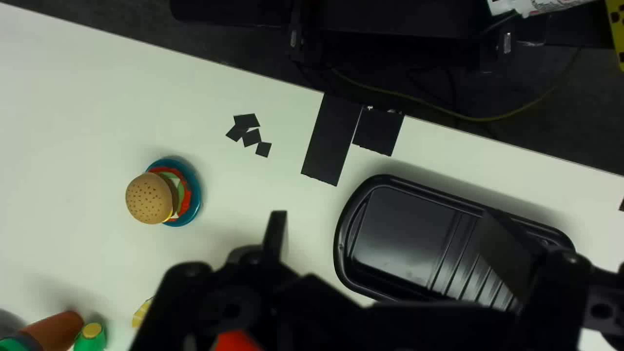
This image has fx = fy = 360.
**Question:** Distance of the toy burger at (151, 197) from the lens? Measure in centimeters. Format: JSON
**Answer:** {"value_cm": 46.2}

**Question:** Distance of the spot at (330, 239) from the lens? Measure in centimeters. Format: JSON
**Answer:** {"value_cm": 47.4}

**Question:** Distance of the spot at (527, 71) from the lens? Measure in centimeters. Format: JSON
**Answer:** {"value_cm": 107.8}

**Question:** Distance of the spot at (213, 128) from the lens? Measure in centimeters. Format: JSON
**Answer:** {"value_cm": 49.1}

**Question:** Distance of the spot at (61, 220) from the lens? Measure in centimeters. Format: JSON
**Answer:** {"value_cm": 59.2}

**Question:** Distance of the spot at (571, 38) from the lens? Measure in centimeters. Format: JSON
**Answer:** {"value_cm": 37.7}

